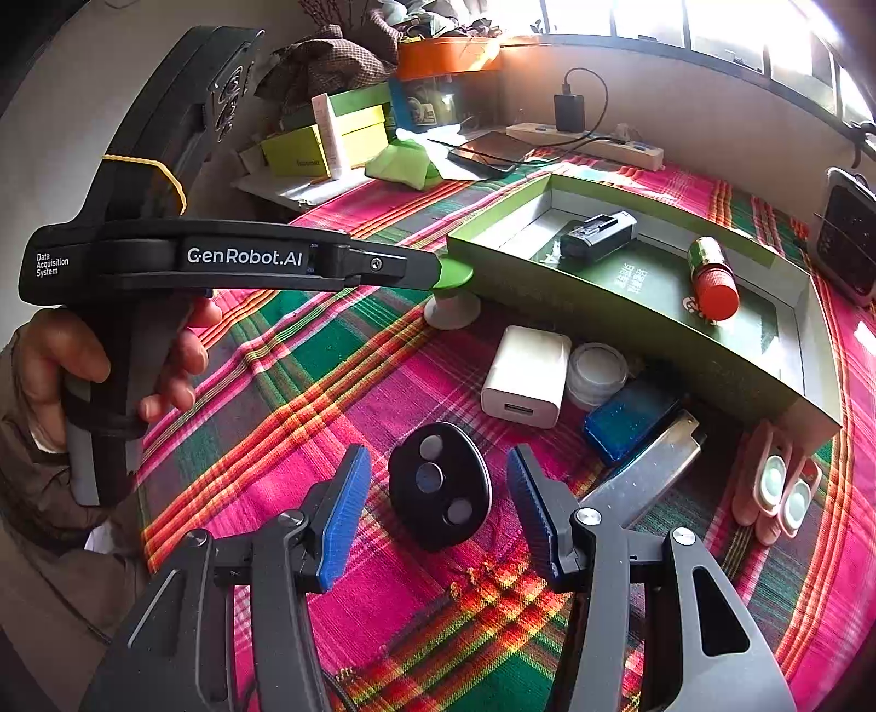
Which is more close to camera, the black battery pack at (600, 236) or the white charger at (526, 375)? The white charger.
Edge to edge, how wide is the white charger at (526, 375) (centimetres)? 3.2 centimetres.
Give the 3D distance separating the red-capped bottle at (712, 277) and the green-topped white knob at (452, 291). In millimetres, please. 162 millimetres.
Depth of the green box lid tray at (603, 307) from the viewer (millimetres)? 141 millimetres.
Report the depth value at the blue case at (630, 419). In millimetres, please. 120 millimetres.
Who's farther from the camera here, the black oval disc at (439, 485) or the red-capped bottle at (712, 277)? The red-capped bottle.
